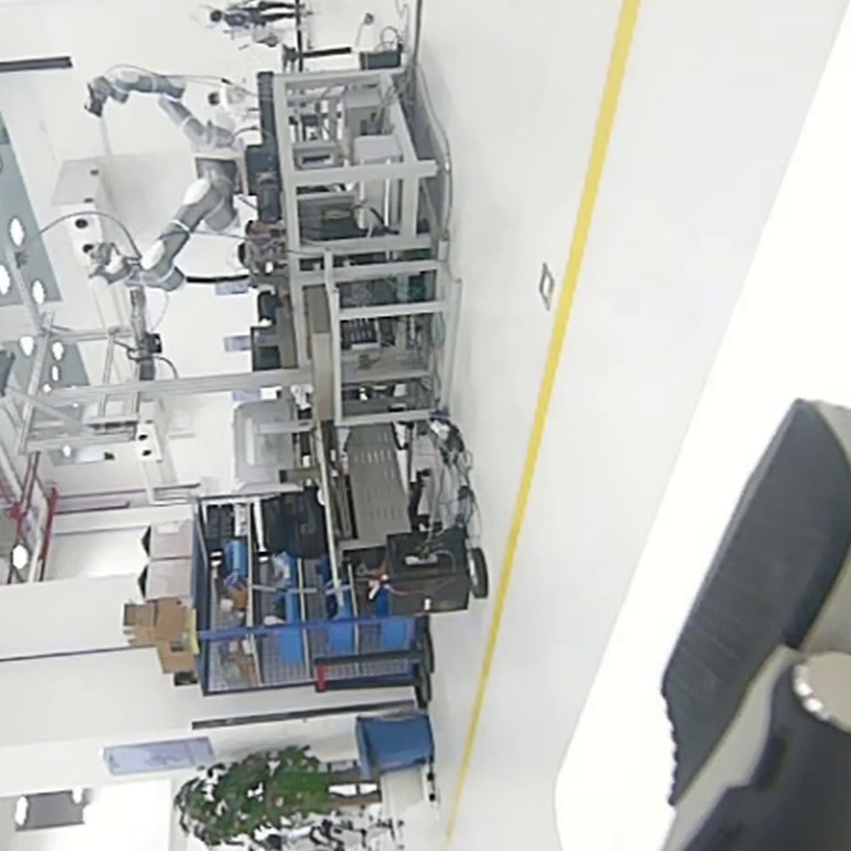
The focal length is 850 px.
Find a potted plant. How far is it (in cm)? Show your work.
Location: (253, 797)
Opposite edges: (179, 820), (335, 768)
Size in the image = √((335 − 179)² + (820 − 768)²) = 164 px
True size ≈ 114.8 cm
Depth = focal length × true size ÷ size in the image = 850 × 114.8 ÷ 164 = 595.0 cm
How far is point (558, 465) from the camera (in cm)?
291.3
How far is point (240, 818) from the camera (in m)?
5.942
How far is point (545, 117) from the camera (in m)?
2.776
